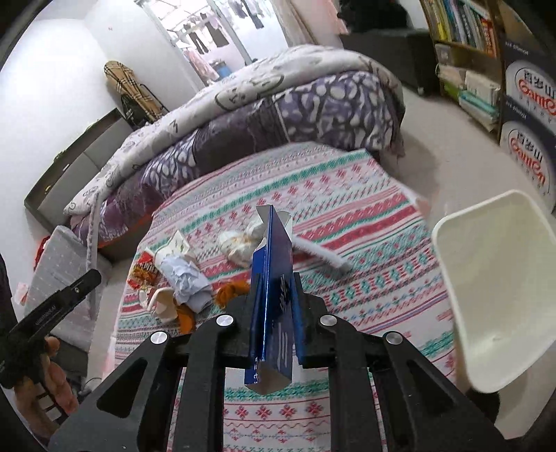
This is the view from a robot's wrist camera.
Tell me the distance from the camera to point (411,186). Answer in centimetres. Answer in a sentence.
That's 56.8 centimetres.
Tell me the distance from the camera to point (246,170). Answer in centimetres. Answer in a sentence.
That's 46.5 centimetres.
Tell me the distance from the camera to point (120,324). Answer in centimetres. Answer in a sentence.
That's 34.7 centimetres.
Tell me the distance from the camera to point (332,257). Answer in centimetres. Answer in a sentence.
That's 23.2 centimetres.
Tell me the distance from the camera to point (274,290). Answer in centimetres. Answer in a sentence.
That's 10.8 centimetres.
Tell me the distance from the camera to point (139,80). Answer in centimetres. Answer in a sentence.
That's 183.4 centimetres.
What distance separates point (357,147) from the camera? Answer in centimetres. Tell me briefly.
46.5 centimetres or so.
